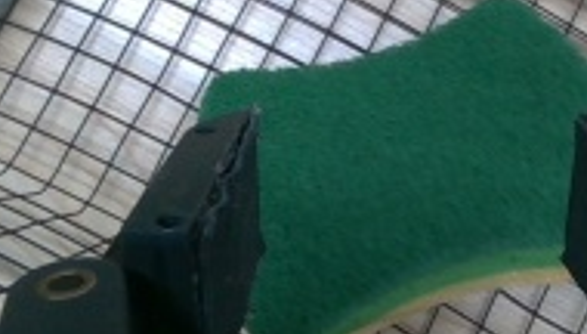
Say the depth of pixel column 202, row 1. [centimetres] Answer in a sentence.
From where the picture was taken, pixel column 202, row 1 is about 20.4 centimetres away.
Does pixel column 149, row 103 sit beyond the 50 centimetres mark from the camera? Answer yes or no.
no
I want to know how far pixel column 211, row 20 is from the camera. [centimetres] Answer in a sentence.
The camera is separated from pixel column 211, row 20 by 20.3 centimetres.
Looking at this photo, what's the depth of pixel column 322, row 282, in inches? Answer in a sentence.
The camera is separated from pixel column 322, row 282 by 5.8 inches.
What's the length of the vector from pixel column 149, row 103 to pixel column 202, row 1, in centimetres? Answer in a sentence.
A straight line from pixel column 149, row 103 to pixel column 202, row 1 would be 3.5 centimetres long.
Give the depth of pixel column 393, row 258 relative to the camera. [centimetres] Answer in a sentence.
The range from the camera to pixel column 393, row 258 is 14.6 centimetres.
